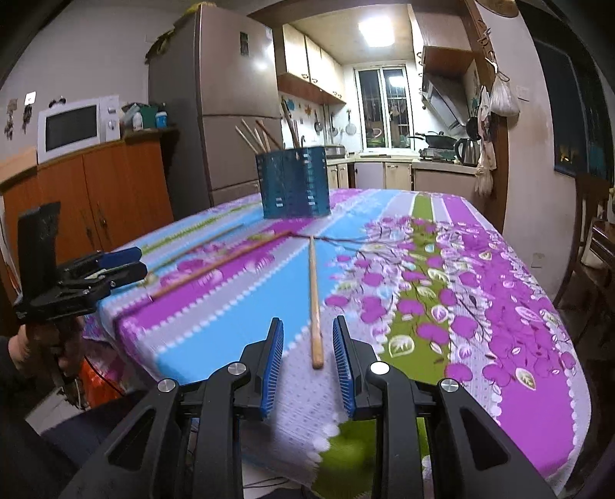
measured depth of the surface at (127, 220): 80.8 cm
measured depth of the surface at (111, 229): 74.0 cm
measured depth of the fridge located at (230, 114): 90.7 cm
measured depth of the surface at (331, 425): 9.3 cm
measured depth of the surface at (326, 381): 12.1 cm
